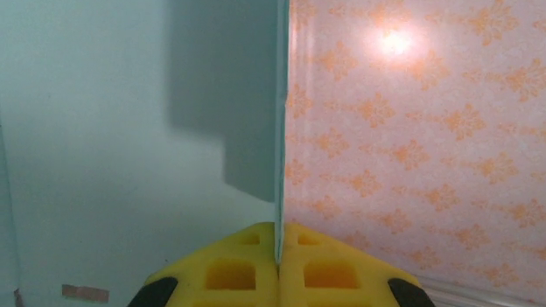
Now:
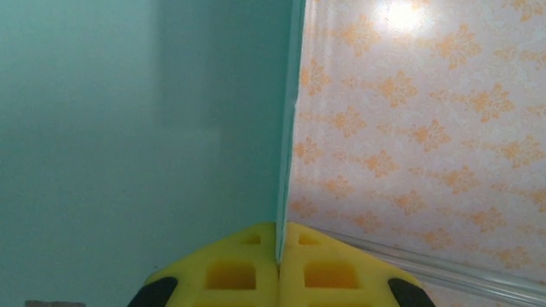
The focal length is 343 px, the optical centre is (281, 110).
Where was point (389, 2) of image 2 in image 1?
[363, 30]
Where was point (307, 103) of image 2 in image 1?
[292, 126]
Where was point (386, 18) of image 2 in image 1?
[361, 45]
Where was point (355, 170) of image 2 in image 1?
[341, 190]
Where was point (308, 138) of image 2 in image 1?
[295, 160]
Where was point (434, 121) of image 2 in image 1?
[412, 140]
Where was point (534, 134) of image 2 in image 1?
[506, 151]
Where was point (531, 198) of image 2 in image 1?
[511, 214]
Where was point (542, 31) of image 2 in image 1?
[502, 54]
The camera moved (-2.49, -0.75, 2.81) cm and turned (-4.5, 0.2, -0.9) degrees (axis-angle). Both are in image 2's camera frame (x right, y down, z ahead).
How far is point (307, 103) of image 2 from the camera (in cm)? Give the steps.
In image 1: (292, 126)
Lens distortion: small
With the camera's turn undone = (292, 126) rotated by (4.5, -0.2, 0.9) degrees = (291, 99)
Disparity in x = 291 - 307 = -16 px
Pixels from centre = 291 - 281 = 10 px
Depth = (focal length * move right - pixels from centre * move ahead) / disparity = (343 * (-2.49) - 10 * 2.81) / (-16) = (-854.07 - 28.1) / (-16) = -882.17 / (-16) = 55.1 cm
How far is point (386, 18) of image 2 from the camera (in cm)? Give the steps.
In image 1: (361, 45)
Lens distortion: small
With the camera's turn undone = (361, 45) rotated by (4.5, -0.2, 0.9) degrees = (362, 18)
Disparity in x = 362 - 386 = -24 px
Pixels from centre = 362 - 281 = 81 px
Depth = (focal length * move right - pixels from centre * move ahead) / disparity = (343 * (-2.49) - 81 * 2.81) / (-24) = (-854.07 - 227.61) / (-24) = -1081.68 / (-24) = 45.1 cm
